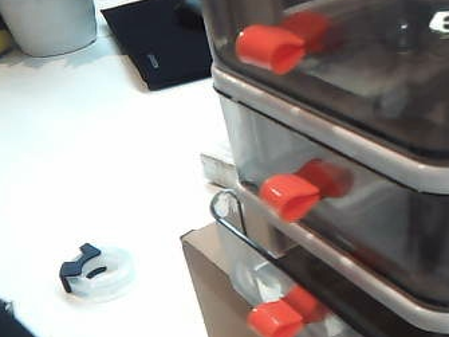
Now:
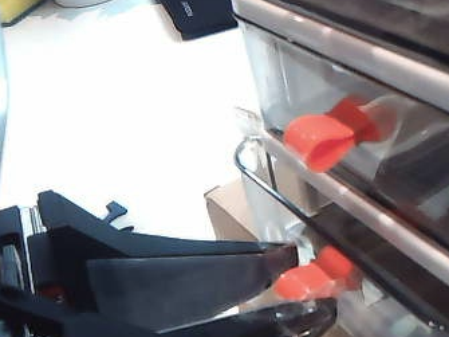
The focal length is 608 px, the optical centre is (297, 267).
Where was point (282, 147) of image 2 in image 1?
[256, 199]
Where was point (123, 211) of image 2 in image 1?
[97, 252]
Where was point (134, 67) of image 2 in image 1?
[102, 116]
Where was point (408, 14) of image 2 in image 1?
[358, 101]
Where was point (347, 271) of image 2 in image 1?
[313, 307]
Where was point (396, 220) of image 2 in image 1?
[354, 262]
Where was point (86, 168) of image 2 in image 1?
[58, 212]
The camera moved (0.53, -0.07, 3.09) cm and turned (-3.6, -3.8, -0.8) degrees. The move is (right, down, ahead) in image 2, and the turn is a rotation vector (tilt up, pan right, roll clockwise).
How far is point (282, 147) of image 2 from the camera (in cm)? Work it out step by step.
In image 1: (256, 199)
Lens distortion: small
Without the rotation = (256, 199) rotated by (3.6, 3.8, 0.8) degrees = (297, 160)
Parallax in x = 297 - 282 = 15 px
Pixels from centre = 297 - 297 = 0 px
Depth = (focal length × move right - pixels from centre × move ahead) / parallax = (608 × 0.53 - 0 × 3.09) / 15 = (322.24 - 0) / 15 = 322.24 / 15 = 21.5 cm
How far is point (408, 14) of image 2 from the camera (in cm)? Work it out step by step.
In image 1: (358, 101)
Lens distortion: small
Without the rotation = (358, 101) rotated by (3.6, 3.8, 0.8) degrees = (403, 59)
Parallax in y = 59 - 14 = 45 px
Pixels from centre = 59 - 267 = -208 px
Depth = (focal length × move down - pixels from centre × move ahead) / parallax = (608 × (-0.07) - (-208) × 3.09) / 45 = (-42.56 - (-642.72)) / 45 = 600.16 / 45 = 13.3 cm
